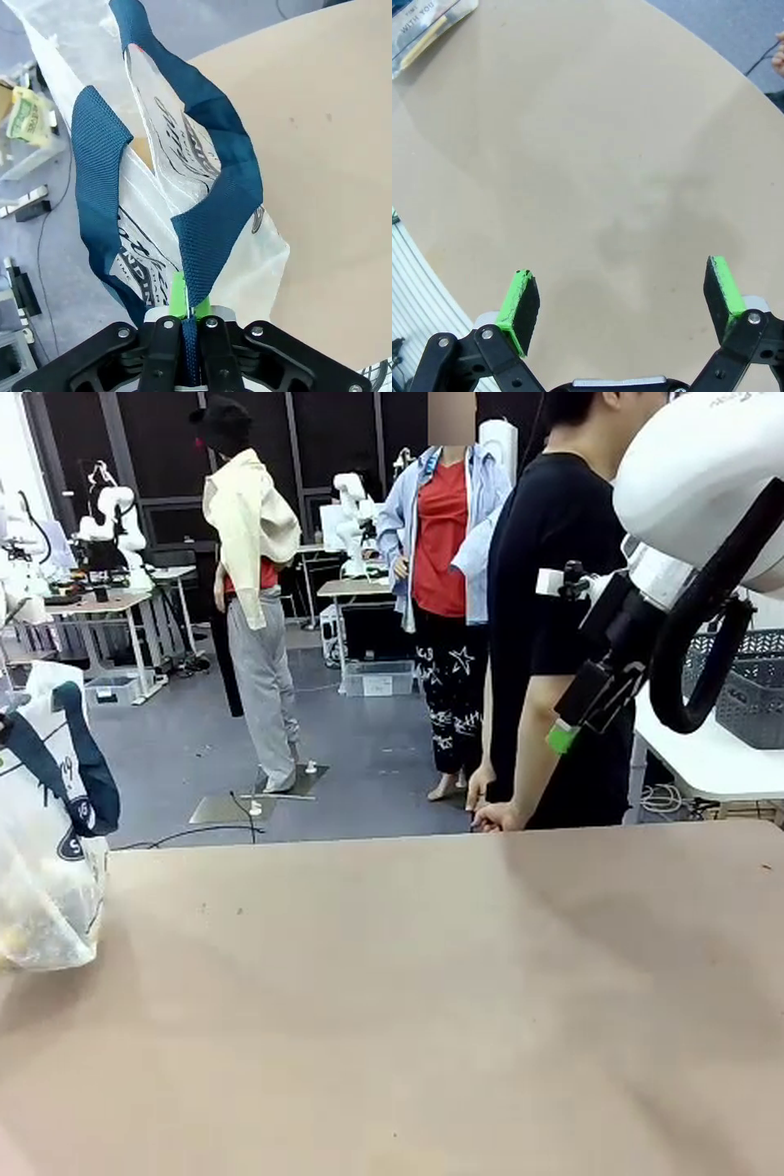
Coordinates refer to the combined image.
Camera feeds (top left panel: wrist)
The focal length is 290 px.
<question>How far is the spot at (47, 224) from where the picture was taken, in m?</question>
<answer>1.886 meters.</answer>
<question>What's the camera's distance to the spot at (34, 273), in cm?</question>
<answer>190.8 centimeters.</answer>
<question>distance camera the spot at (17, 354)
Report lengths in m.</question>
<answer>1.658 meters.</answer>
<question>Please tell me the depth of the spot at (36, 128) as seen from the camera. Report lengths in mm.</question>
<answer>1643 millimeters.</answer>
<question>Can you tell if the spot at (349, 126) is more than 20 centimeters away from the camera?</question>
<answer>Yes.</answer>
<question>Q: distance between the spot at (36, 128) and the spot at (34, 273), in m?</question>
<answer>1.047 meters.</answer>
